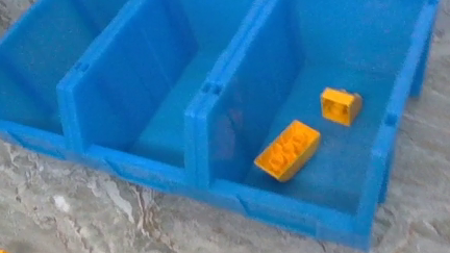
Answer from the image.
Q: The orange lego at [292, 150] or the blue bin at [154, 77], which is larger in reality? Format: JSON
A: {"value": "blue bin"}
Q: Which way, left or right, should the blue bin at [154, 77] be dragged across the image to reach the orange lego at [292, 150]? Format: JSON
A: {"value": "right"}
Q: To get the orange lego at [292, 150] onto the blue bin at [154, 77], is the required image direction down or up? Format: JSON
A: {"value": "up"}
